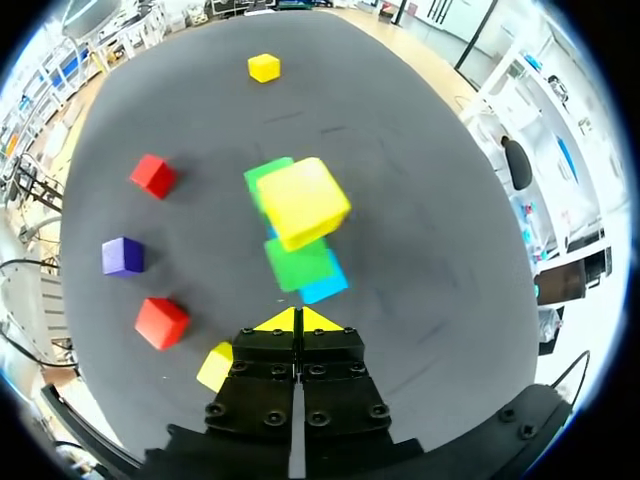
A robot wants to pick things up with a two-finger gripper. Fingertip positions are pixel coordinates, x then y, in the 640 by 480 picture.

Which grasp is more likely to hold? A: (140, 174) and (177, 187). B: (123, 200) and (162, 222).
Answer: A

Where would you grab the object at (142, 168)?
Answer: [[150, 207], [164, 158]]

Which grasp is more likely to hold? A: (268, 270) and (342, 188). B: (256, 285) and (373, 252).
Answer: A

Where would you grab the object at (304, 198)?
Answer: [[255, 251], [351, 217]]

